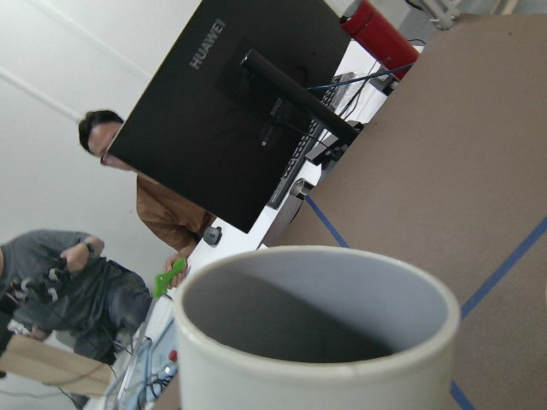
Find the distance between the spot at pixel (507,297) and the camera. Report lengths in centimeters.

35.8

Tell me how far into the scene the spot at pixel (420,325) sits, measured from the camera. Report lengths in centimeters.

13.5

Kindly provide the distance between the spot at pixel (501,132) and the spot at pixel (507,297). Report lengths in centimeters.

20.2

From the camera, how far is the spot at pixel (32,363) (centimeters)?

144.4

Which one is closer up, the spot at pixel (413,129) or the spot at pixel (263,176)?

spot at pixel (413,129)

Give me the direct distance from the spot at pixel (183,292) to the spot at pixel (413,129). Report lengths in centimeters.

54.9

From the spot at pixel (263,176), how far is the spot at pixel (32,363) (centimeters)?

124.7

